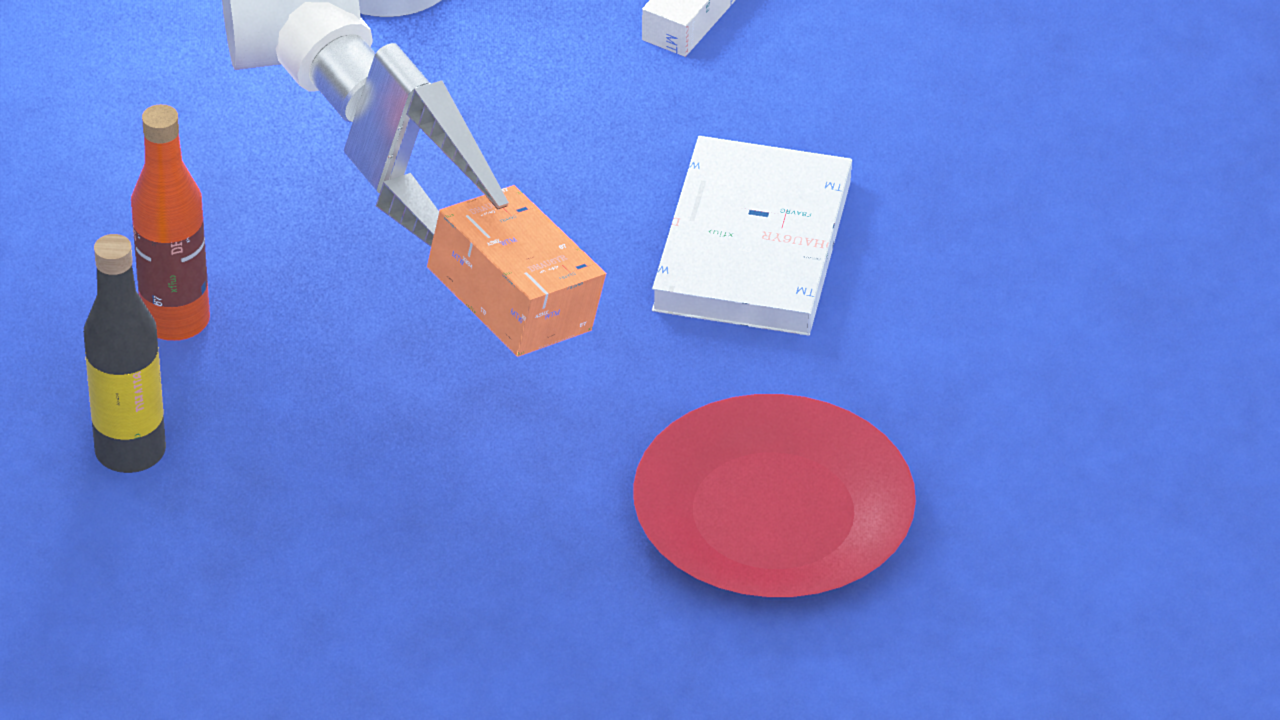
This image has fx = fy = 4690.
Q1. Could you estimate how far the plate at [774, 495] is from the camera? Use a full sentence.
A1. The camera is separated from the plate at [774, 495] by 391 centimeters.

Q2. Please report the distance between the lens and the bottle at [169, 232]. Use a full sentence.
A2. Relative to the camera, the bottle at [169, 232] sits at a depth of 395 centimeters.

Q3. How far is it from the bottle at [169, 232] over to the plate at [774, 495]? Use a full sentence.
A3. From the bottle at [169, 232] to the plate at [774, 495] it is 56 centimeters.

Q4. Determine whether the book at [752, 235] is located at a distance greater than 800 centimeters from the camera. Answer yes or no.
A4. No

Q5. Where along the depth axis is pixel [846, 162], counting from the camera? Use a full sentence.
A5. The range from the camera to pixel [846, 162] is 417 centimeters.

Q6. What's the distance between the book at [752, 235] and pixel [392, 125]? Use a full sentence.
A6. The estimated distance from pixel [392, 125] to the book at [752, 235] is 36 centimeters.

